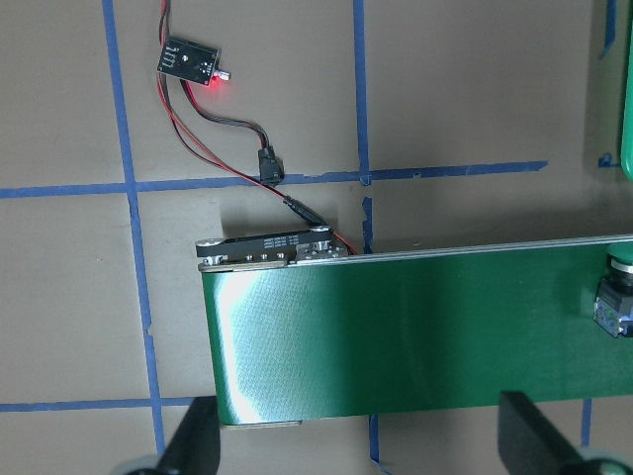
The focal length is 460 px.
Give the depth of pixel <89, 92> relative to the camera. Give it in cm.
45.3 cm
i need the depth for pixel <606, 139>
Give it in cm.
46.1 cm
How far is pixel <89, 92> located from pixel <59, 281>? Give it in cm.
20.0 cm
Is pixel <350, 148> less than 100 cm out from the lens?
Yes
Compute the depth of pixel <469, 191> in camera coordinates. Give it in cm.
47.1 cm
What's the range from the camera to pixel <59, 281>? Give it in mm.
488 mm
